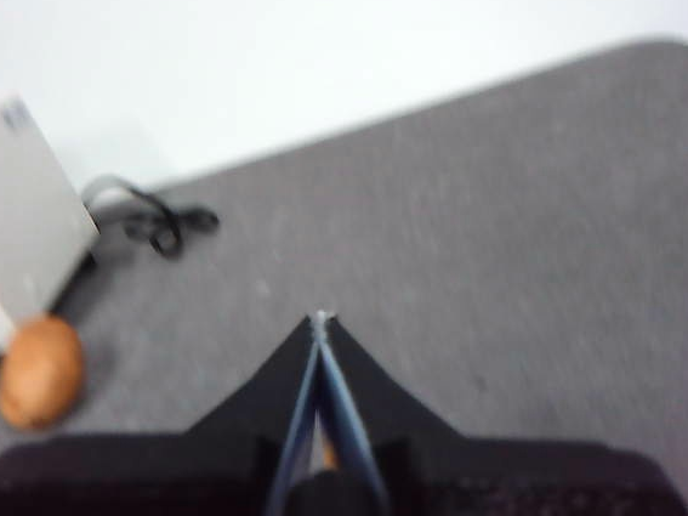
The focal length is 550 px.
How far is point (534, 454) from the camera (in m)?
0.06
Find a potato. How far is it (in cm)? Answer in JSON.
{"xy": [40, 372], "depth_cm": 40.1}
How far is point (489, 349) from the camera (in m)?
0.35
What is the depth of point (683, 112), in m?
0.54
